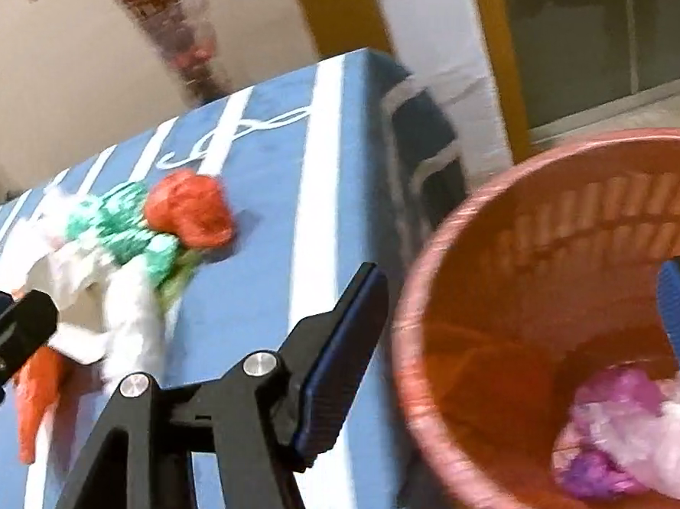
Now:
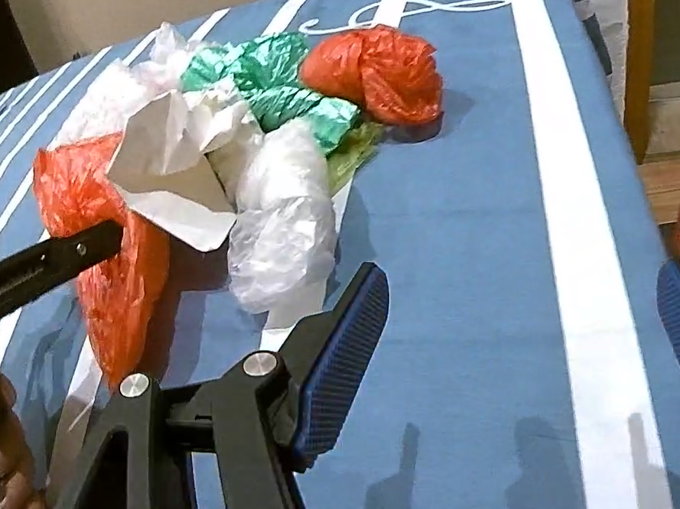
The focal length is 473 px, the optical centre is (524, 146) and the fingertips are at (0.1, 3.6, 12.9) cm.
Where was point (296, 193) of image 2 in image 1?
[129, 316]
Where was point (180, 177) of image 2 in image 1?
[68, 311]
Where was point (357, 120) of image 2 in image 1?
[181, 248]
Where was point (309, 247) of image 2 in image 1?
[138, 355]
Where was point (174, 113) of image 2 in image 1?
[51, 269]
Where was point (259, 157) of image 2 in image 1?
[109, 292]
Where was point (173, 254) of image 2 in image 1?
[67, 371]
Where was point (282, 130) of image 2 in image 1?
[126, 267]
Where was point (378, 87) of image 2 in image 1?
[186, 222]
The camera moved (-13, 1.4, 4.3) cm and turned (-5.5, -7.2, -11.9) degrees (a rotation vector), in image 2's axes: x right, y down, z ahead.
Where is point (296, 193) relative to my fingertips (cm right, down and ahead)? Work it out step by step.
Same point in image 1: (129, 316)
Lens distortion: too large to triangulate
Depth by eye ≈ 19.1 cm
Right of the camera ≈ -10.1 cm
Down from the camera ≈ 2.1 cm
Offset = (right, down, depth) − fingertips = (-10.1, 2.1, 19.1) − (0.1, 3.6, 12.9) = (-10.2, -1.5, 6.2) cm
Would closing now pinch that exact spot? no
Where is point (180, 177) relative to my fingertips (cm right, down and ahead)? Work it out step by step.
Same point in image 1: (68, 311)
Lens distortion: too large to triangulate
Depth by eye ≈ 19.8 cm
Right of the camera ≈ -17.9 cm
Down from the camera ≈ 1.6 cm
Offset = (right, down, depth) − fingertips = (-17.9, 1.6, 19.8) − (0.1, 3.6, 12.9) = (-18.0, -2.0, 6.9) cm
Would closing now pinch that exact spot? no
